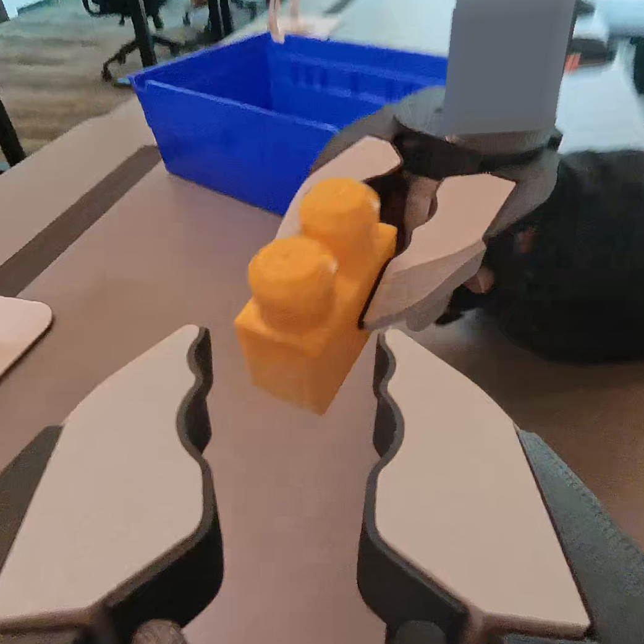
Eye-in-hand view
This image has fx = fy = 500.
**Question:** Tell me the distance from the viewpoint to point (44, 124).
**Answer:** 112.3 in.

**Question:** Who's closer to the camera, point (594, 549) or point (176, 36)?
**Answer:** Going with point (594, 549).

**Question:** Depth-wise, point (71, 109) or point (26, 354): which comes first?
**Answer:** Point (26, 354) is closest.

